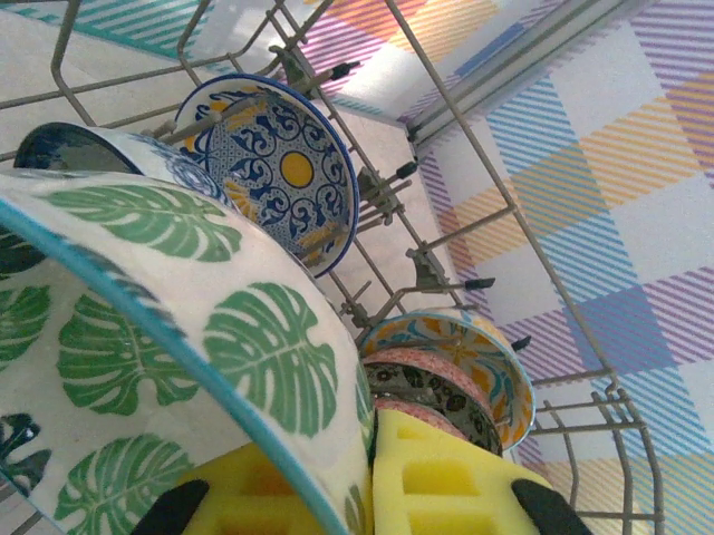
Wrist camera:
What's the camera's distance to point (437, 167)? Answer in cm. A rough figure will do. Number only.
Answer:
62
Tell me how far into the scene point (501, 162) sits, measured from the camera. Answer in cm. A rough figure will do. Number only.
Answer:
56
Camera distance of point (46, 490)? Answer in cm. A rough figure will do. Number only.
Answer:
12
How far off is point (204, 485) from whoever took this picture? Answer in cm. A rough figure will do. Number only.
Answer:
6
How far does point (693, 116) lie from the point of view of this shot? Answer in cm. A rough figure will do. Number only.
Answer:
42
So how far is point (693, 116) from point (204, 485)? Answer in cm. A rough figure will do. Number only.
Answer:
53
